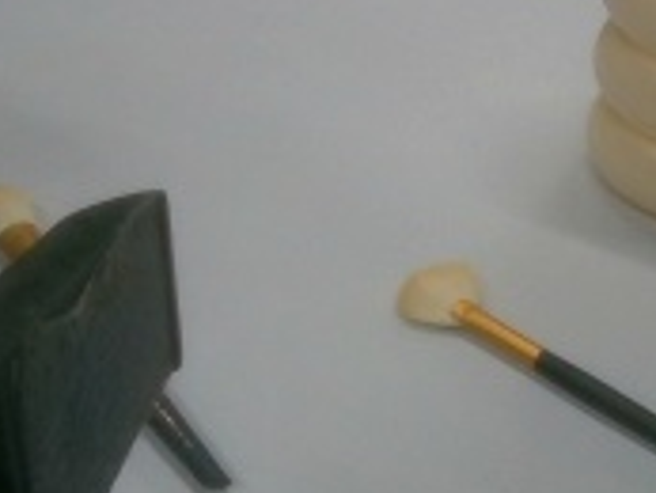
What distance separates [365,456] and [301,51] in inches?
10.57

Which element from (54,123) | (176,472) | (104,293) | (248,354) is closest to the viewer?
(104,293)

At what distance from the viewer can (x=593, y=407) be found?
24.4 centimetres

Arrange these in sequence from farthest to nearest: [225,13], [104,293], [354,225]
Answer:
[225,13], [354,225], [104,293]

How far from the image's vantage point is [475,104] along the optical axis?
0.39m

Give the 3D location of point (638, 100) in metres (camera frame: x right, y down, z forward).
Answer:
(0.113, -0.053, 0.285)

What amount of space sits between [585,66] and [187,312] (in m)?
0.24

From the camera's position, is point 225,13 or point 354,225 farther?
point 225,13

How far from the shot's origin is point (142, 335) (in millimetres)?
93

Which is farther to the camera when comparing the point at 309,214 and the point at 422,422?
the point at 309,214

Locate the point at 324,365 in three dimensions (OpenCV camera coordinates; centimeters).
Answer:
(0.0, 3.8, 26.9)

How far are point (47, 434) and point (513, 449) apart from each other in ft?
0.61

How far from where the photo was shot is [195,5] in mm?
509

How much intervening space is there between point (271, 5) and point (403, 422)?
0.33 metres

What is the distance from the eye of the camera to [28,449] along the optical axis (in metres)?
0.07

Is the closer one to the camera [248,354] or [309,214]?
[248,354]

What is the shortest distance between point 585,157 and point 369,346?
142 mm

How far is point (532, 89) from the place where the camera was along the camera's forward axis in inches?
15.61

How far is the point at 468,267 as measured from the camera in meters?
0.28

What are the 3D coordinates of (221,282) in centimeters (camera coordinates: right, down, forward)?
(-3.7, 1.2, 30.5)

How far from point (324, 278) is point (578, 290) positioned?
90 mm

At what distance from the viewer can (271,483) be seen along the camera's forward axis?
0.778 feet

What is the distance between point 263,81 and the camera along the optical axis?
16.77 inches
